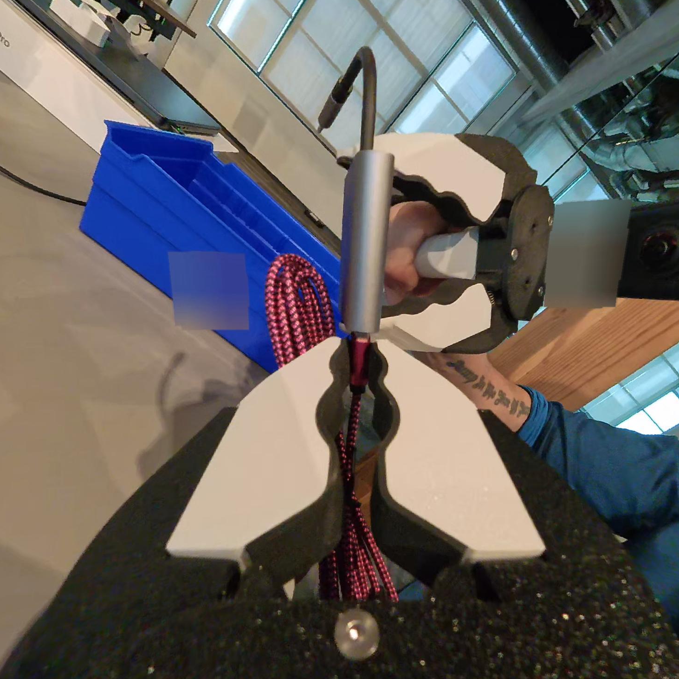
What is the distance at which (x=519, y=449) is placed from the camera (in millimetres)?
78

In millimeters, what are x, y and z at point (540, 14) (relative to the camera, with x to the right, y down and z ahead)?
(1913, -3001, 3735)

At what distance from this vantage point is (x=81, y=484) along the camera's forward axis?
0.212 m

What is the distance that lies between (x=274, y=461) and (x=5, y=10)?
2.146 ft

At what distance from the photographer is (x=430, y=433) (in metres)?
0.084

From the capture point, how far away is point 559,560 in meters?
0.056

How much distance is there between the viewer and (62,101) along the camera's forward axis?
504mm

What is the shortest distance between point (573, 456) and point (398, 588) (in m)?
0.276

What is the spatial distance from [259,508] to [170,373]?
283 mm

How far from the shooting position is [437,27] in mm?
4468

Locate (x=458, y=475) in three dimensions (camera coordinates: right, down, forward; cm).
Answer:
(2.5, 2.9, 7.2)

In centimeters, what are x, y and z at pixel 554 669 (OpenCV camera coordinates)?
(2.6, 4.1, 4.0)

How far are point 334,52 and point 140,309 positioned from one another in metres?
5.419

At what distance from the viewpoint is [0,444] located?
20.3cm

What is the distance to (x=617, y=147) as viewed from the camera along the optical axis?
355.7cm

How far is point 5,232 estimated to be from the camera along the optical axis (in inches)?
12.47
